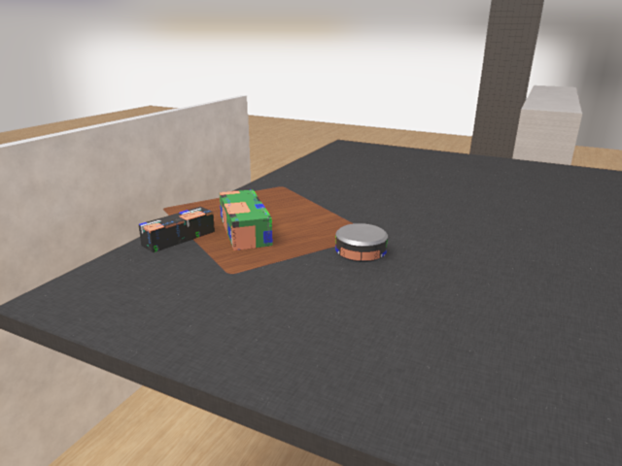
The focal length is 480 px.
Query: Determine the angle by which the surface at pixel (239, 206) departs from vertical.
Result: 90 deg
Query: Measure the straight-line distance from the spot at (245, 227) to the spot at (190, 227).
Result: 10.7 centimetres
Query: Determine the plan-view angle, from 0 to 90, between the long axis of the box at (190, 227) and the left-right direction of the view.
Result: 46 deg
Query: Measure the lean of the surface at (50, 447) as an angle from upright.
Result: 0 deg
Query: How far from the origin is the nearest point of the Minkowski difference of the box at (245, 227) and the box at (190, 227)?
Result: 2.0 centimetres
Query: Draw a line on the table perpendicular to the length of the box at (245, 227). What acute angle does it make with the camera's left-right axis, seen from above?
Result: 18 deg
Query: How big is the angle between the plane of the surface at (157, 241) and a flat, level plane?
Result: 90 deg
